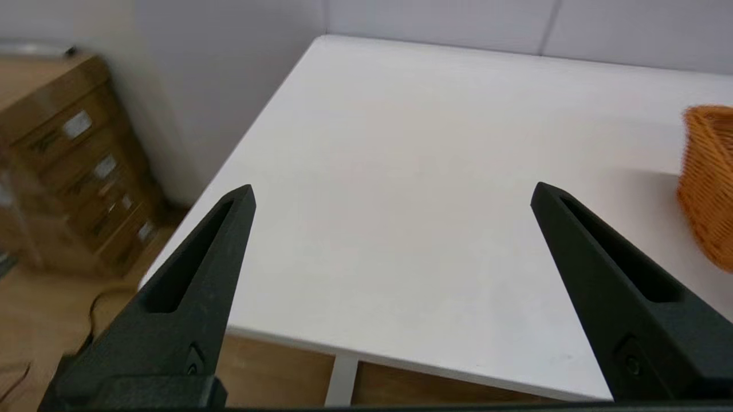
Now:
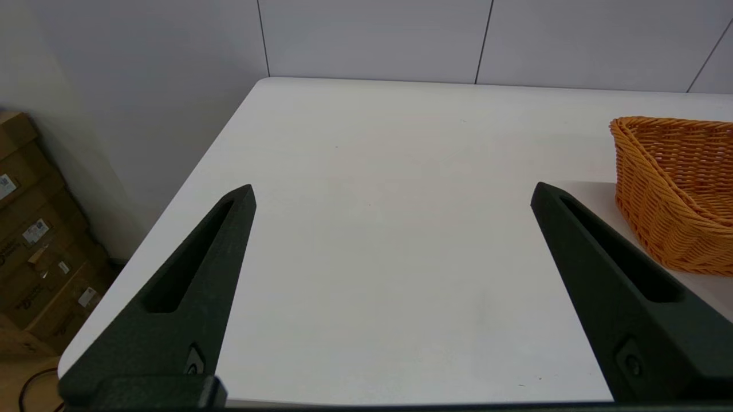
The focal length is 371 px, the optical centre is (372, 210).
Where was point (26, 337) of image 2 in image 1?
[95, 261]
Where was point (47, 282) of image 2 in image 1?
[112, 215]
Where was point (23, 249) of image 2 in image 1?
[95, 182]
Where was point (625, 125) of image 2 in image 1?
[703, 114]
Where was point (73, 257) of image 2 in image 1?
[135, 193]
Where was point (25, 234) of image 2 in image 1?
[97, 169]
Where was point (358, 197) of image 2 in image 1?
[406, 164]
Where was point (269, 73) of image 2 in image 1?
[327, 29]
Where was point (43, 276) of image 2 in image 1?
[110, 208]
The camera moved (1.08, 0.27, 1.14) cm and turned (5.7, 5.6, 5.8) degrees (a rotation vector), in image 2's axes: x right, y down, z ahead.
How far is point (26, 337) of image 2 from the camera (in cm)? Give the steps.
In image 1: (95, 261)
Lens distortion: small
Corrected for the turn = (95, 261) rotated by (-5.7, -5.6, -5.8) degrees = (36, 338)
Parallax in x = 36 - 26 = 10 px
Pixels from centre = 36 - 372 = -336 px
Depth = (focal length * move right - pixels from centre * move ahead) / parallax = (371 * 1.08 - (-336) * 1.14) / 10 = (400.68 - (-383.04)) / 10 = 783.72 / 10 = 78.4 cm
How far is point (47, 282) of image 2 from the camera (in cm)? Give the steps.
In image 1: (112, 215)
Lens distortion: small
Corrected for the turn = (112, 215) rotated by (-5.7, -5.6, -5.8) degrees = (55, 285)
Parallax in x = 55 - 47 = 8 px, too small to triangulate
Depth by eye: about 80.2 cm
